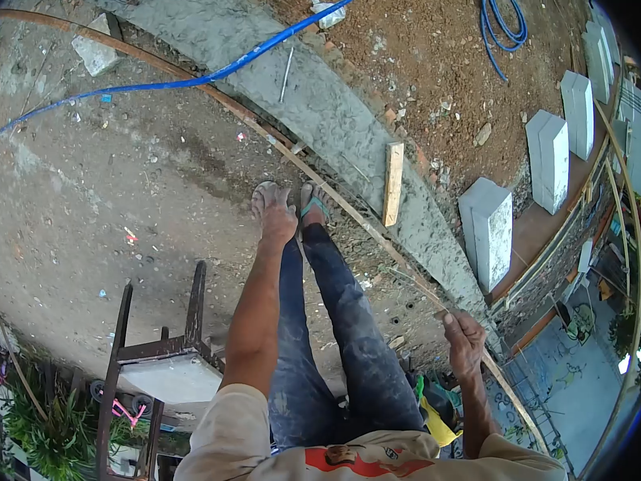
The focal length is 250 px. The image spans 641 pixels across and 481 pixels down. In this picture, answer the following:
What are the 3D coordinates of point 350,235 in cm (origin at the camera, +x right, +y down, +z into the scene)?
(12.9, -2.3, 104.6)

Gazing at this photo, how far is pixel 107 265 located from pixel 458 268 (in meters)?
1.478

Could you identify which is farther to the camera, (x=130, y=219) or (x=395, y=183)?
(x=130, y=219)

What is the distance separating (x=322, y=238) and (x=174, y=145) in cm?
58.9

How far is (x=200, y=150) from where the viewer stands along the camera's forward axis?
0.701 m

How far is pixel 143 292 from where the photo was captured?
970 mm

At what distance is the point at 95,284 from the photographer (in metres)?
0.857

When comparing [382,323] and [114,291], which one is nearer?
[114,291]

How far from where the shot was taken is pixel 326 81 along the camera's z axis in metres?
0.356

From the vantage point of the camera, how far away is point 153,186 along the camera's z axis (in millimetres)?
713

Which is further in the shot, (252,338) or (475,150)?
(475,150)

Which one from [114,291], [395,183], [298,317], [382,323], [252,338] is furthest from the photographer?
[382,323]

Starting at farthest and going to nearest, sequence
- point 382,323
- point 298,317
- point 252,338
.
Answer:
point 382,323, point 298,317, point 252,338

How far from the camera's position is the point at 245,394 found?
23.9 centimetres

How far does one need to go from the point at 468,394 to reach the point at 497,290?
113.1 cm

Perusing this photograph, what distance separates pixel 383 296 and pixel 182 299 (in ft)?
3.579

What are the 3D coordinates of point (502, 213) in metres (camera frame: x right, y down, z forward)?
(0.778, -0.113, 0.838)

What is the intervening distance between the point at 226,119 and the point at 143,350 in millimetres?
848

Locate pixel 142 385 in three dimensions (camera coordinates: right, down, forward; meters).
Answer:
(-0.715, 0.605, 0.684)

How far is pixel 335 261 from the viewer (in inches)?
29.06

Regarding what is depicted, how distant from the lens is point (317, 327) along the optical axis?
1.420 metres

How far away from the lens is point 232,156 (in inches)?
29.32

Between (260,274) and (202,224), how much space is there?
1.828 feet
